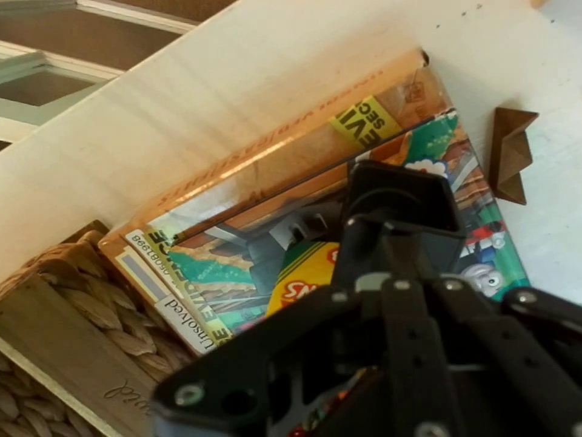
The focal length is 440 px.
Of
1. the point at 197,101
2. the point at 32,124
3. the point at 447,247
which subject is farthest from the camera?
the point at 32,124

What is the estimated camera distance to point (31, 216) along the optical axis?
0.380 meters

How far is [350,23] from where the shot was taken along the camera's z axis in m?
0.274

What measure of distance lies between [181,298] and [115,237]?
2.52 inches

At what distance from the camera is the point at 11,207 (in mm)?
379

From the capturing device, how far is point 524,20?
25.7 cm

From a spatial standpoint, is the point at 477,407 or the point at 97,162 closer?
the point at 477,407

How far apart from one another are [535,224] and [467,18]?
0.156 m

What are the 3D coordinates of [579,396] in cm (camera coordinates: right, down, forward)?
(4.9, 3.0, 7.3)

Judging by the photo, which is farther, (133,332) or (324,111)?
(133,332)

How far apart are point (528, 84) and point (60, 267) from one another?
1.086ft

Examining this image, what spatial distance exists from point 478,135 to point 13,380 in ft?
1.493

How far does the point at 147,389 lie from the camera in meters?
0.325

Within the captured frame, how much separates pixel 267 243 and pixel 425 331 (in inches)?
7.76

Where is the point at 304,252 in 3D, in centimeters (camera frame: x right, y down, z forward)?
(0.9, 2.1, 27.0)

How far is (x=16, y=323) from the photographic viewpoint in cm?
27.3

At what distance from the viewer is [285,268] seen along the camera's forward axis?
0.842 ft

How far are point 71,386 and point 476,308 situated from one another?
0.262m

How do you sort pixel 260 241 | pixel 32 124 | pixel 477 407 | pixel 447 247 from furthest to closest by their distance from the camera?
pixel 32 124 → pixel 260 241 → pixel 447 247 → pixel 477 407

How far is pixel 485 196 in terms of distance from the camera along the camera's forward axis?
250mm

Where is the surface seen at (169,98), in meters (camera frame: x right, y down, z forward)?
(-0.084, -0.084, 0.315)

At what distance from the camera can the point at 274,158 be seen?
26.8 centimetres

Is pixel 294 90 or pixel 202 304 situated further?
pixel 202 304
